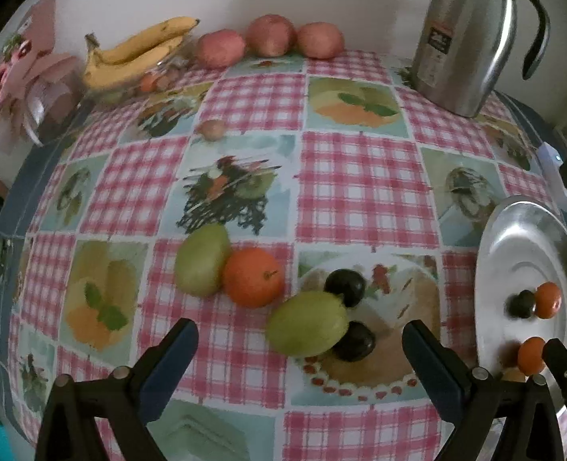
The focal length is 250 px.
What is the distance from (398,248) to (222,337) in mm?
153

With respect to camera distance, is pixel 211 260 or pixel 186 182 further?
pixel 186 182

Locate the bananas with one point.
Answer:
[137, 52]

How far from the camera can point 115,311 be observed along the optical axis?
0.175 meters

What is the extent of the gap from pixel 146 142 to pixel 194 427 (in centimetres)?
30.5

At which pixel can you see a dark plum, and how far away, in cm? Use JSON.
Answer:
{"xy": [354, 341], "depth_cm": 13.9}

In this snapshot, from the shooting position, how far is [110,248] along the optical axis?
0.661 feet

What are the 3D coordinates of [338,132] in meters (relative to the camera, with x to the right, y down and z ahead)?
(0.057, -0.103, 0.240)

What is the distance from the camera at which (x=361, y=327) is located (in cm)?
14.3

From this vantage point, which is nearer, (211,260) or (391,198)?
(211,260)

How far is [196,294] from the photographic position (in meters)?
0.157

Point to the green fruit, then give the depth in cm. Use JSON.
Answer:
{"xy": [305, 323], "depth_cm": 13.1}

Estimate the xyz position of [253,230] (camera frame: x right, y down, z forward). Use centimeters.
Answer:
(-2.4, 0.0, 19.8)

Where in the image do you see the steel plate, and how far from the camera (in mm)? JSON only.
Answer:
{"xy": [506, 254], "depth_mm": 168}

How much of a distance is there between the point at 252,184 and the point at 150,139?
16.4cm

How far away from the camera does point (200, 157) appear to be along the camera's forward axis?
0.783 ft

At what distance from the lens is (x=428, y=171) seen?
0.214m

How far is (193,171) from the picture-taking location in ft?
0.758

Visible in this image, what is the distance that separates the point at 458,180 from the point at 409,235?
0.100 metres

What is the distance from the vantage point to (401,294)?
167mm

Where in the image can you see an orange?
(531,355)

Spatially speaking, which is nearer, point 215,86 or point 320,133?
point 320,133
